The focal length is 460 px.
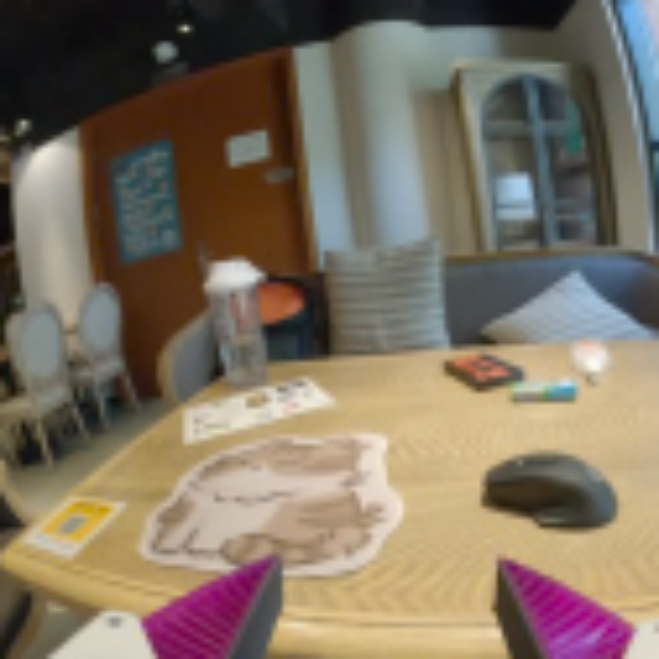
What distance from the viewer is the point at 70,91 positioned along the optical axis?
2.768m

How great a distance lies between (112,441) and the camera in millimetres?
2816

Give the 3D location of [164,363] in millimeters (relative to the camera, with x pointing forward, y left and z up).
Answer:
(1444, 546, -96)

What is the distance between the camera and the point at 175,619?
0.322 ft

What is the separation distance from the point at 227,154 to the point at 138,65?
111.8 cm

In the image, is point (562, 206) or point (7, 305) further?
point (7, 305)

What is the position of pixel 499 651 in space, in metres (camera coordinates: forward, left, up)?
(0.207, -0.097, -0.188)

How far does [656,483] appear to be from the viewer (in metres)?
0.313

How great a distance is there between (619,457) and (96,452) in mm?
3036

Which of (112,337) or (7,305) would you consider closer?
(112,337)

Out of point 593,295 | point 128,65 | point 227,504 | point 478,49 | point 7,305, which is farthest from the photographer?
point 7,305

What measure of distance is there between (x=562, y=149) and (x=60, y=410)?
3.901 metres

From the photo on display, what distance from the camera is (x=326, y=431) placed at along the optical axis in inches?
22.06

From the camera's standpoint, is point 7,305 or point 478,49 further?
point 7,305

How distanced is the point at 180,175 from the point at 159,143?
35.3cm

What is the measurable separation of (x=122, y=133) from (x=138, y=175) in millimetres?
441

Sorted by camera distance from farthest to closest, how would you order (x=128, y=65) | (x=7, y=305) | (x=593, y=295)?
1. (x=7, y=305)
2. (x=128, y=65)
3. (x=593, y=295)

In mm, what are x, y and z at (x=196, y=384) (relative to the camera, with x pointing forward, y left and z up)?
(1551, 470, -178)

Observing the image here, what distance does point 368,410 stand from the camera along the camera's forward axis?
1.995ft

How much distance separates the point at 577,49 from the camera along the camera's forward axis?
218.1 centimetres

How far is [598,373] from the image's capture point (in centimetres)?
57.1

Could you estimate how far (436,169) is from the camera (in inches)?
110.79

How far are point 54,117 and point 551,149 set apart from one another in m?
3.768
